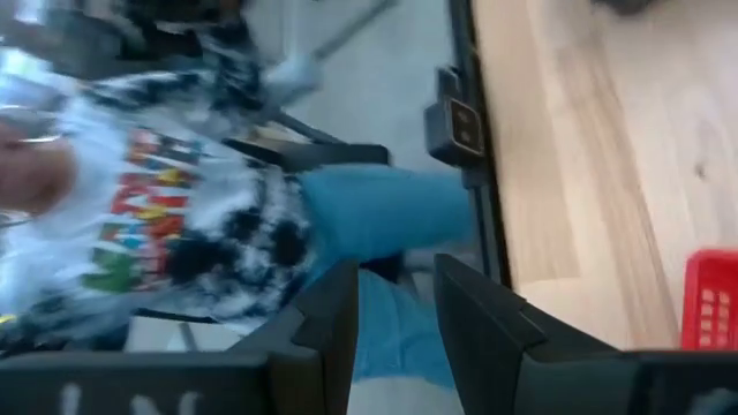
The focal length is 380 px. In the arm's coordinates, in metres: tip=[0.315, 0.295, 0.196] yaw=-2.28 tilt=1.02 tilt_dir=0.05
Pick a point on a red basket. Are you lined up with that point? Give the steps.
Red basket: at (714, 311)
Spot straight below the gripper: (623, 301)
Error right in the image ≈ 0.047 m
Error up in the image ≈ -0.009 m
Image right, in the arm's axes = (cos(yaw), sin(yaw)) = (cos(-2.28), sin(-2.28)) = (-0.651, -0.759)
Image up, in the arm's axes = (-sin(yaw), cos(yaw)) = (0.759, -0.651)
Move = error right × image right + error up × image up = 0.047 × (-0.651, -0.759) + (-0.009) × (0.759, -0.651) = (-0.037, -0.030) m
New position = tip + move = (0.315, 0.295) + (-0.037, -0.030) = (0.278, 0.265) m
Length of the move = √((-0.037)² + (-0.030)²) = 0.048 m
Lined up (within 0.02 m)? 0.048 ≥ 0.02, so no
